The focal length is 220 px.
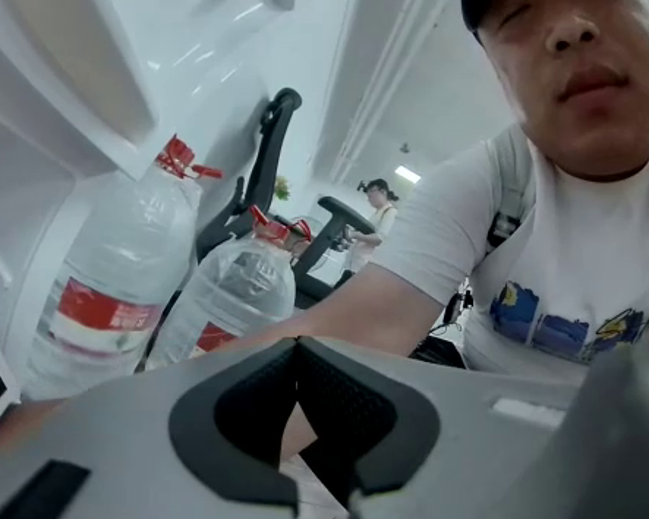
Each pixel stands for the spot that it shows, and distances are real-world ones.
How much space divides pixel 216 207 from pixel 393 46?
2.291 metres

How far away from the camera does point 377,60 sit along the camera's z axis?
1.948 meters

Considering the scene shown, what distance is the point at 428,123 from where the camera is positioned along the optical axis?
299.1 centimetres

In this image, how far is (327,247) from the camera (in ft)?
2.490

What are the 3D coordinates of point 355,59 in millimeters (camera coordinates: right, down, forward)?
(435, -2326, 1977)

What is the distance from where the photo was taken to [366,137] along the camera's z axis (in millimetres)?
2970

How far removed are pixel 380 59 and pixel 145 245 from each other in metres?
2.695

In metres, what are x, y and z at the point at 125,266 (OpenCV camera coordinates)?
(-0.273, 0.020, 0.238)

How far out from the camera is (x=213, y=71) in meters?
0.181

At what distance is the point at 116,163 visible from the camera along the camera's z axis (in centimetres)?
13.4

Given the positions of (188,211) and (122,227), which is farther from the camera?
(188,211)

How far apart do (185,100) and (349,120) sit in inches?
136.02

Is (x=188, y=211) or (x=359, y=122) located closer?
(x=188, y=211)

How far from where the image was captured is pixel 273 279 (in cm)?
46.9

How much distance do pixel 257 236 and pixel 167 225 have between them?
0.256 metres

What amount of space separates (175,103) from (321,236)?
2.005 ft

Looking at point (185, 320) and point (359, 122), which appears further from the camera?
point (359, 122)

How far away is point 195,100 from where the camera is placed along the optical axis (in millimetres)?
184

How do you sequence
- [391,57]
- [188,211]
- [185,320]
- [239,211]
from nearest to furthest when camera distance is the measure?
[188,211] < [185,320] < [239,211] < [391,57]

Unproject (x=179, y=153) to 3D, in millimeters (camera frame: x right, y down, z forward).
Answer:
(-263, -188, 319)

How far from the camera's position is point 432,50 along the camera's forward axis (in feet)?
6.055

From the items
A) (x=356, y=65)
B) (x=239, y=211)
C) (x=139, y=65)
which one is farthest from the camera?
(x=356, y=65)

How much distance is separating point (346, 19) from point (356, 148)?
2.171 meters
